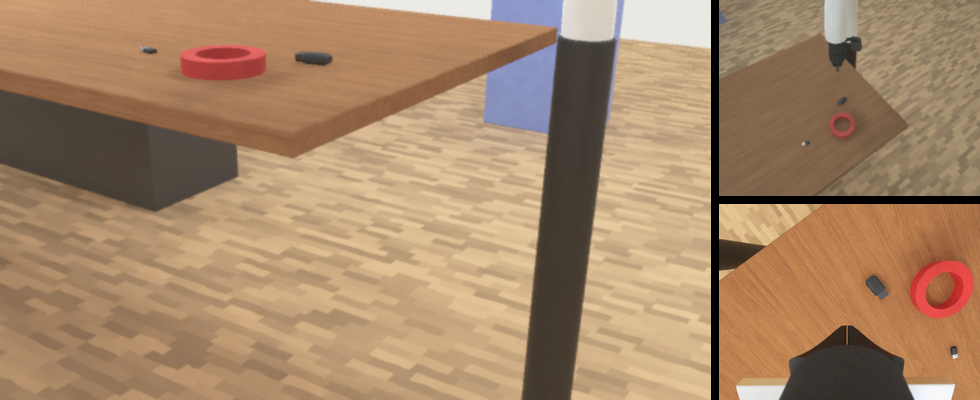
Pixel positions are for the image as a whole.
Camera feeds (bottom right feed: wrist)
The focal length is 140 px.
Work out how far the gripper fingertips are from the plug near x=876, y=287. Answer in cm.
15.7 cm
Work out how far the gripper fingertips are from the roll of tape. Answer in cm.
27.4 cm
